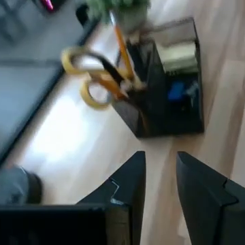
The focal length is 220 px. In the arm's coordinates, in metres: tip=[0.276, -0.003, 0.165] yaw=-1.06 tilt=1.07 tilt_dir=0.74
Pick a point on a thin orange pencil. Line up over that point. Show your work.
Thin orange pencil: at (122, 47)
Spot straight below the gripper: (216, 236)
Offset right in the picture ≈ -0.066 m
Offset up in the picture ≈ 0.217 m
Picture right, in the arm's axes = (cos(yaw), sin(yaw)) = (cos(-1.06), sin(-1.06)) = (0.489, -0.872)
Picture up, in the arm's axes = (-sin(yaw), cos(yaw)) = (0.872, 0.489)
Move = offset right × picture right + offset up × picture up = -0.066 × (0.489, -0.872) + 0.217 × (0.872, 0.489) = (0.157, 0.164) m
New position = tip + move = (0.276, -0.003) + (0.157, 0.164) = (0.433, 0.161) m
Length of the move = √(0.157² + 0.164²) = 0.227 m
Lined up before the move (within 0.02 m)? 0.227 ≥ 0.02, so no
